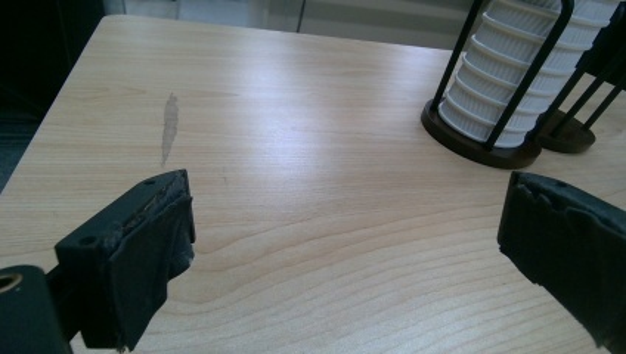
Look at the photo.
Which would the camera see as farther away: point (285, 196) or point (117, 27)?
Point (117, 27)
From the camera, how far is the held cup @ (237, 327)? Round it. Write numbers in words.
No held cup in this image
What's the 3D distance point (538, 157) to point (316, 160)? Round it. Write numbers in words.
Twenty centimetres
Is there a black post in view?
Yes
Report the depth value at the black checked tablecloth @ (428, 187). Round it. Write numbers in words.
No black checked tablecloth in view
